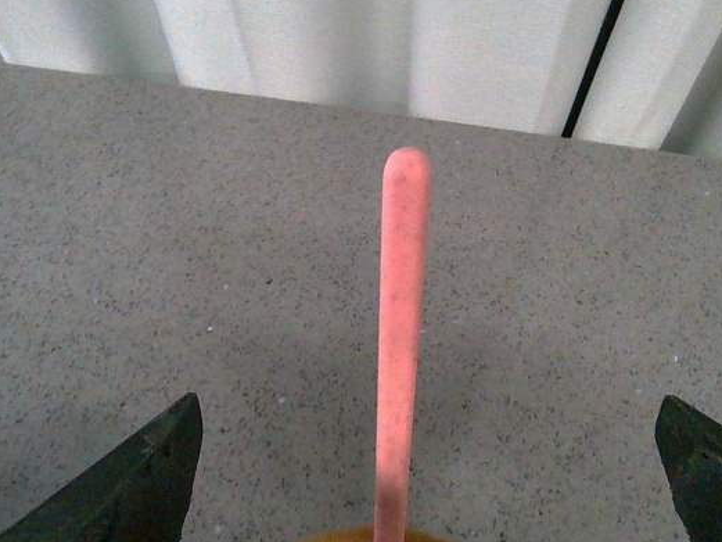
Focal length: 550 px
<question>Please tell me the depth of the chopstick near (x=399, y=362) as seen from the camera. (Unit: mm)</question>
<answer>~89 mm</answer>
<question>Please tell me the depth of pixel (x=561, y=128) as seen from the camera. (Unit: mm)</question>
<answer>~408 mm</answer>
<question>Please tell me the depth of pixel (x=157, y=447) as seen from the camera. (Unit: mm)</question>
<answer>~82 mm</answer>
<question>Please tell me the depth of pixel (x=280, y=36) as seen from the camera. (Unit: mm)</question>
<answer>~399 mm</answer>
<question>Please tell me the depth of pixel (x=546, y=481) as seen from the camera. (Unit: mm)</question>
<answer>~247 mm</answer>
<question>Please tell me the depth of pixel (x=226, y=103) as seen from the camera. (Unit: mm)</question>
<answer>~432 mm</answer>
